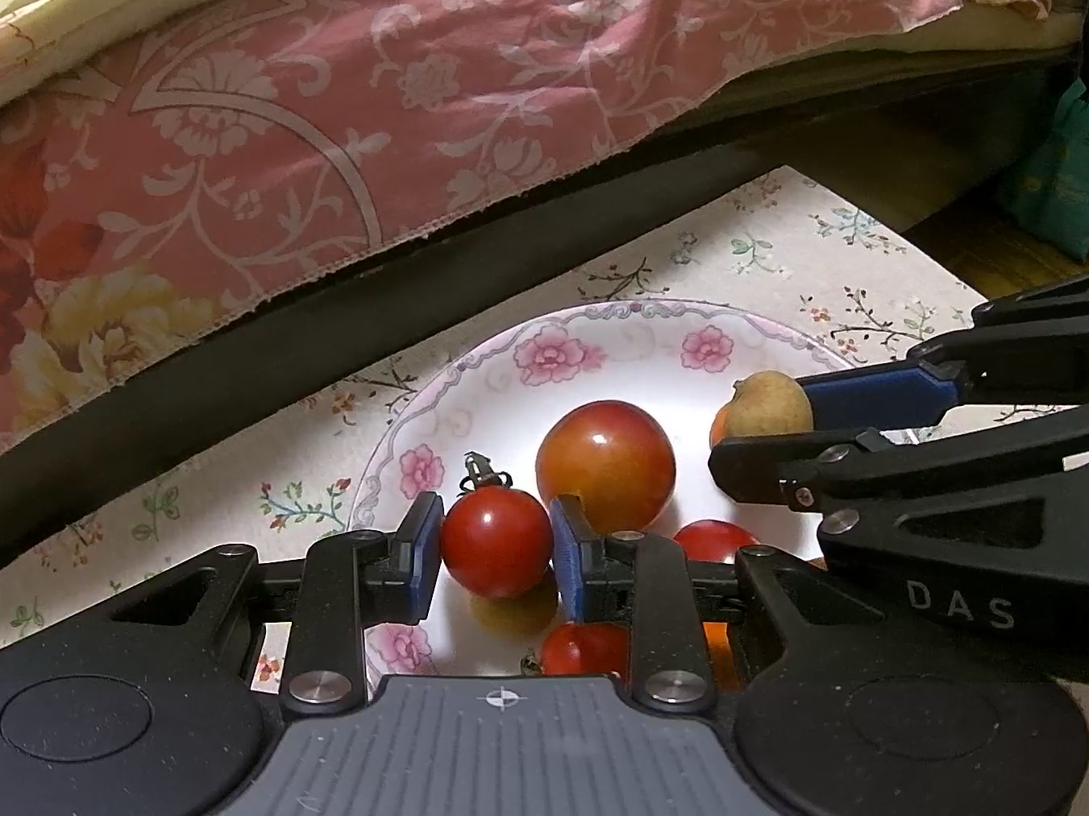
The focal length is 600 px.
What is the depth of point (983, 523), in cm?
7.0
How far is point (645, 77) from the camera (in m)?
0.232
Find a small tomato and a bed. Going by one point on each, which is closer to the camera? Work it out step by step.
Small tomato: at (497, 543), depth ≈ 13.1 cm
Bed: at (423, 92), depth ≈ 20.4 cm
Comparison: 13.1 < 20.4
Answer: small tomato
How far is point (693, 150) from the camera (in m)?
0.270
